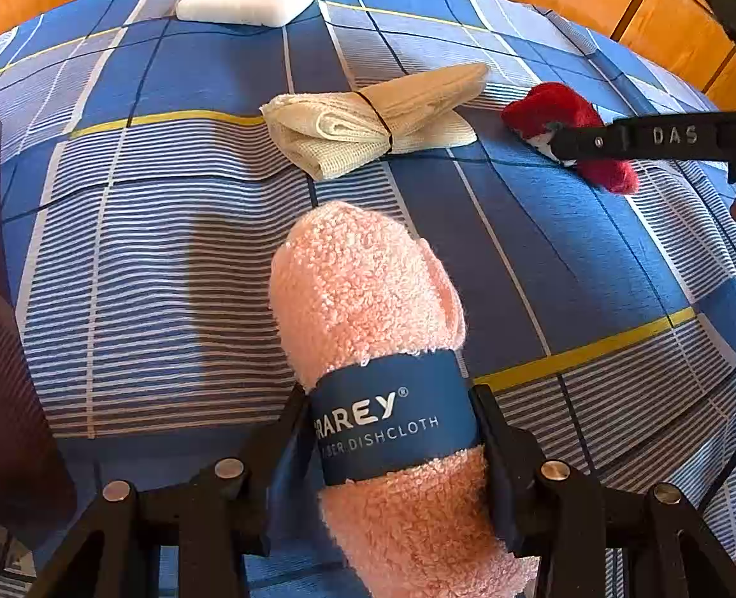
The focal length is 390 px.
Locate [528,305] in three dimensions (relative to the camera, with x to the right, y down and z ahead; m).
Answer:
(0.064, 0.003, 0.148)

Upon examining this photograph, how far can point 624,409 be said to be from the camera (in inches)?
5.21

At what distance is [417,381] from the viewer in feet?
0.30

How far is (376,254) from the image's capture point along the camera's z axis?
107 mm

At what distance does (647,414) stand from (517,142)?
163 millimetres

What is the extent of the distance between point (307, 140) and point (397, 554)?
0.15 metres

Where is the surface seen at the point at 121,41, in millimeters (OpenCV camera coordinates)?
(-188, -190, 202)

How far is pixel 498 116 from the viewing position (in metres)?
0.21

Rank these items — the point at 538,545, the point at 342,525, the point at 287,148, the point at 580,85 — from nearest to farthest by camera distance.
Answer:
1. the point at 538,545
2. the point at 342,525
3. the point at 287,148
4. the point at 580,85

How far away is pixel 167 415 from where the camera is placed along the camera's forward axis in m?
0.11

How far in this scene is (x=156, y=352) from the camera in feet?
0.38

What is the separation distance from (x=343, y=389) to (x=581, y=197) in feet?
0.60

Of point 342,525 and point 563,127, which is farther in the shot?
point 563,127

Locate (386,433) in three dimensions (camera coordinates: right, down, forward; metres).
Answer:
(0.004, 0.031, 0.087)

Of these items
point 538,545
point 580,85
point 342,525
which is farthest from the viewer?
point 580,85

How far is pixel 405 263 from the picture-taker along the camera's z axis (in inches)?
4.27

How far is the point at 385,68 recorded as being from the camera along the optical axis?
0.712 feet

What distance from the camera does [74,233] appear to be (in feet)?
0.42

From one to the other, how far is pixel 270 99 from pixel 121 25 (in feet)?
0.65

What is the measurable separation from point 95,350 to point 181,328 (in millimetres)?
34

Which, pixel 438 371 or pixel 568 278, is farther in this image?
pixel 568 278

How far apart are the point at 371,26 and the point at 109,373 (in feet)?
0.94
